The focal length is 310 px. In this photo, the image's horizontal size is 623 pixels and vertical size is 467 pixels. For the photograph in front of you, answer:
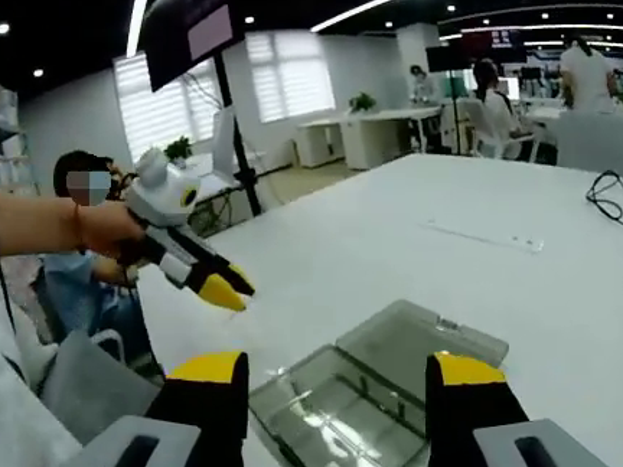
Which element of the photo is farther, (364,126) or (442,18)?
(442,18)

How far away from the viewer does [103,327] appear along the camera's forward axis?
83.0cm

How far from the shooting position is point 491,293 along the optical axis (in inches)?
14.96

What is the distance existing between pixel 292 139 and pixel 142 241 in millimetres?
5399

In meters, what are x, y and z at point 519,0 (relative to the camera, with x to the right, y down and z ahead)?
(3.568, -4.093, 3.208)

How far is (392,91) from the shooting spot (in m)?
6.18

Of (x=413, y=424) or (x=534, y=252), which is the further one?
(x=534, y=252)

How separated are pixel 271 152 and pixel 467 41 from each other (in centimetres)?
385.7

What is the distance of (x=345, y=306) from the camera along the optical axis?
448 mm

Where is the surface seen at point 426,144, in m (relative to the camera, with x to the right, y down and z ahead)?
(1.569, -1.222, 3.874)

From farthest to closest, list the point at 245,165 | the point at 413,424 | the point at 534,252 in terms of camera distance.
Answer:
the point at 245,165
the point at 534,252
the point at 413,424

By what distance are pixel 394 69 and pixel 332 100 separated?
1.94 meters

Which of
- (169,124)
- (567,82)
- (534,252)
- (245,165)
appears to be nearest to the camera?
(534,252)

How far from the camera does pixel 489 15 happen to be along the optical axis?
4068mm

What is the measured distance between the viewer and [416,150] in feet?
13.70

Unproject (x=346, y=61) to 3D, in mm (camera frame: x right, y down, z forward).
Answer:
(673, -3545, 5550)

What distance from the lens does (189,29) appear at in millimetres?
767

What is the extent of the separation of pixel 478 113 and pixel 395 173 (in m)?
1.31

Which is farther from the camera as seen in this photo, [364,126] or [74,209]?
[364,126]

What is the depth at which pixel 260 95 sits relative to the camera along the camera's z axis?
4.97m

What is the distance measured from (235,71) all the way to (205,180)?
14.913 ft

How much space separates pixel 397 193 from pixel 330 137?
4.41 metres

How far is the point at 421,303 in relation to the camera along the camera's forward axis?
40.7cm
